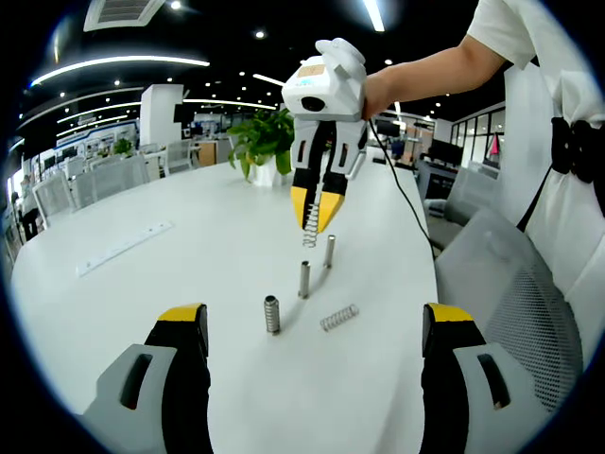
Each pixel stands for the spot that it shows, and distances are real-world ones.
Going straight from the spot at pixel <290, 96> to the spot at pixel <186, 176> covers 96.1 cm.
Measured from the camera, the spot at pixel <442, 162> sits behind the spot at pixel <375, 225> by 215.4 cm.
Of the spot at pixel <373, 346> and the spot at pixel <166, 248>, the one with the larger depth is the spot at pixel <166, 248>.
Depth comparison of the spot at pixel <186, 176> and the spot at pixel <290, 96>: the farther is the spot at pixel <186, 176>.
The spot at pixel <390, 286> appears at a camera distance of 29.5 cm.
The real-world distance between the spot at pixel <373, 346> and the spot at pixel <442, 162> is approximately 340.9 cm.
